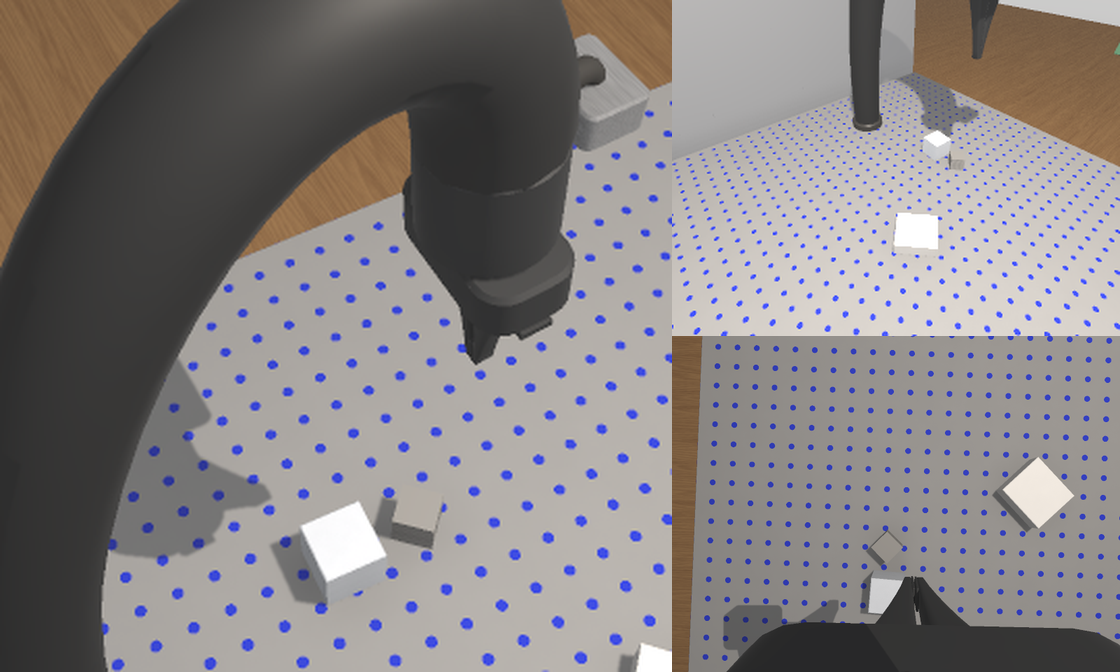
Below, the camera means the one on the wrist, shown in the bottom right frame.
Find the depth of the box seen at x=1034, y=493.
About 0.410 metres.
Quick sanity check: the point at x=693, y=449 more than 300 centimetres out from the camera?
No.
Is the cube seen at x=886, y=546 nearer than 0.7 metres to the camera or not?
Yes.
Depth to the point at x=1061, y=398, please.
Approximately 0.440 metres.
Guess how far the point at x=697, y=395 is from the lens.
Roughly 1.054 metres.
